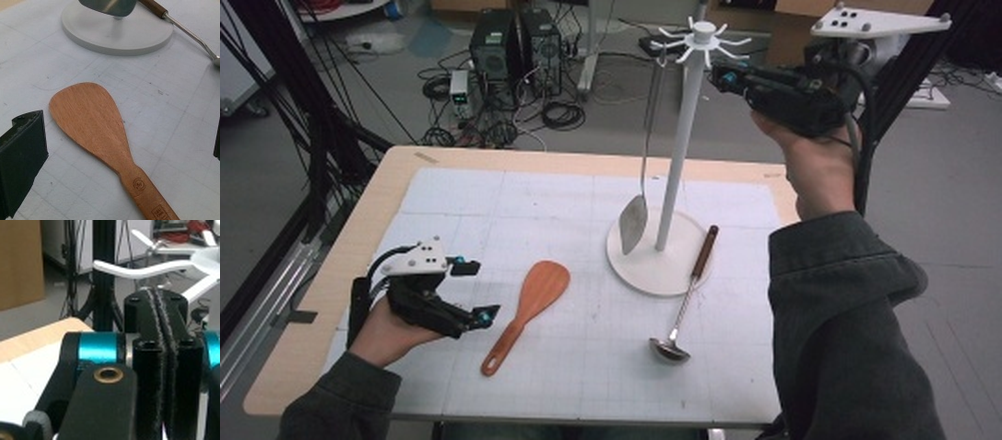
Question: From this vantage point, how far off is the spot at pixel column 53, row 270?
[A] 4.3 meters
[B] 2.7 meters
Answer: B

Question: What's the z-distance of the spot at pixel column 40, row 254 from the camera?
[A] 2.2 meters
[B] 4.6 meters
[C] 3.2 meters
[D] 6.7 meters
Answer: A

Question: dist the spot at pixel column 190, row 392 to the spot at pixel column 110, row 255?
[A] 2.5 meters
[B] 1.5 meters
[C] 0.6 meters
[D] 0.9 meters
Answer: B

